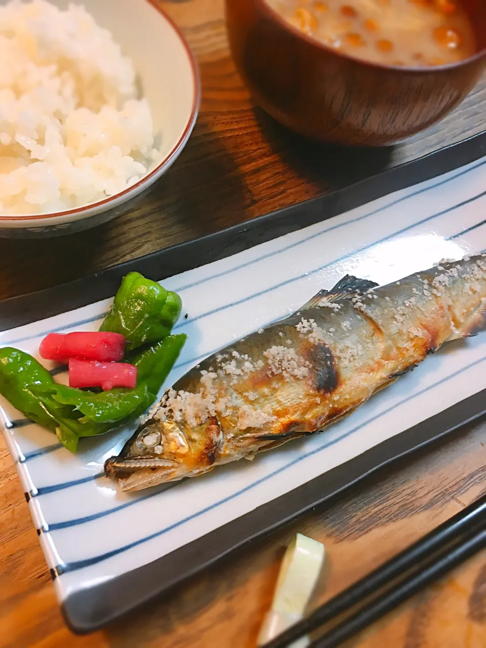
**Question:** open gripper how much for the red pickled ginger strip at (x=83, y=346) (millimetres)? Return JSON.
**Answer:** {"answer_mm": 9}

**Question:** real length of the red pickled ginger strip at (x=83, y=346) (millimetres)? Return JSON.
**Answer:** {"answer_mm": 29}

